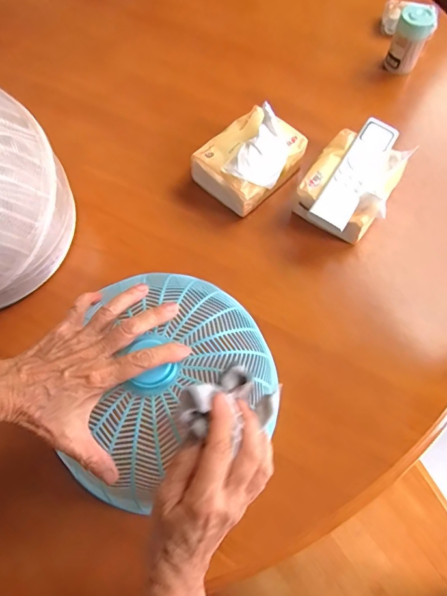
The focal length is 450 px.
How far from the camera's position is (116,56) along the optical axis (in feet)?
2.441

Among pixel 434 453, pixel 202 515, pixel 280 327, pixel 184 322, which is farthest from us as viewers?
pixel 434 453

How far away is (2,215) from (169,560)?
33.5cm

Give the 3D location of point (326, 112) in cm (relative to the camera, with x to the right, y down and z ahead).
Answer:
(15.5, -27.8, 66.8)

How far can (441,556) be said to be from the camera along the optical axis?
2.209 ft

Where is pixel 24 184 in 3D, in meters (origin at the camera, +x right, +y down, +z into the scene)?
(-0.190, -0.108, 0.424)

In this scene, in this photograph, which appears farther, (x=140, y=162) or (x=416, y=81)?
(x=416, y=81)

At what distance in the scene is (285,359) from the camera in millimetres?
504

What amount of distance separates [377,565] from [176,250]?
1.815 feet

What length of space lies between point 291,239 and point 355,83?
0.304 m

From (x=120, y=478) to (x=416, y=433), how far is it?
30.1cm

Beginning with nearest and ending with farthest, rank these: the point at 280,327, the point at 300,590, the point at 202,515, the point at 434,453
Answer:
the point at 202,515 → the point at 280,327 → the point at 300,590 → the point at 434,453

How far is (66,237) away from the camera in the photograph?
537mm

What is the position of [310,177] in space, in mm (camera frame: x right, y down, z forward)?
(106, -147, 546)

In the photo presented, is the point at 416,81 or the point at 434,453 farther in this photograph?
the point at 434,453

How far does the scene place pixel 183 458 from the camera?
0.350 metres

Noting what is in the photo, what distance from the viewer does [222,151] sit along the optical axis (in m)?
0.556

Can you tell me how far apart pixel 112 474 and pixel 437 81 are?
72.2cm

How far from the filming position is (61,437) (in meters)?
0.346

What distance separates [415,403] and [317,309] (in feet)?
0.480

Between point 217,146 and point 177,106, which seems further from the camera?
point 177,106

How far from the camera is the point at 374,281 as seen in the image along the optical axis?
550mm

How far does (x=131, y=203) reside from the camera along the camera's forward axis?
23.28 inches
